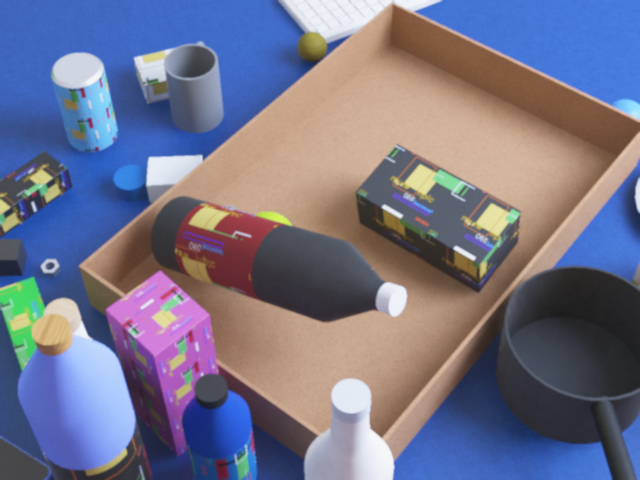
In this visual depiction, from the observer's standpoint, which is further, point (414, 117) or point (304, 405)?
point (414, 117)

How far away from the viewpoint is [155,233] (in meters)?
1.167

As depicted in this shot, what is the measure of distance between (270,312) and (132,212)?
239 millimetres

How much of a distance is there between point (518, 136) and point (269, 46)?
0.390 m

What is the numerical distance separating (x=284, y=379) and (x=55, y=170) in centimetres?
41.4

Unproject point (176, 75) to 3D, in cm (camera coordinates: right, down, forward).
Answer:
(-19.3, -22.2, 139.0)

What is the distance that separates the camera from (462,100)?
1430 mm

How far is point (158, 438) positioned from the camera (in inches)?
43.54

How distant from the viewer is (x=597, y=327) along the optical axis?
1.188 meters

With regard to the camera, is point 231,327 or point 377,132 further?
point 377,132

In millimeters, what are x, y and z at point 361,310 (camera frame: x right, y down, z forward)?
(42, 71, 1039)

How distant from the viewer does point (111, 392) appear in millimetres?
868

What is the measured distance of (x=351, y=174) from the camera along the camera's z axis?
1343mm

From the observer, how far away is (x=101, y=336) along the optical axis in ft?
3.902

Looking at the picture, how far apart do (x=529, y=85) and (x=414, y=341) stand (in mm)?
418

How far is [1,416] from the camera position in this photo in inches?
44.25

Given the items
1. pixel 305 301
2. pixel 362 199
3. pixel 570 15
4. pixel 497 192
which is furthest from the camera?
pixel 570 15

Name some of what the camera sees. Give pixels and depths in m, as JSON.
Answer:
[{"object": "box", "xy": [438, 217], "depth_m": 1.201}, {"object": "pot", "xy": [574, 356], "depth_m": 1.163}]
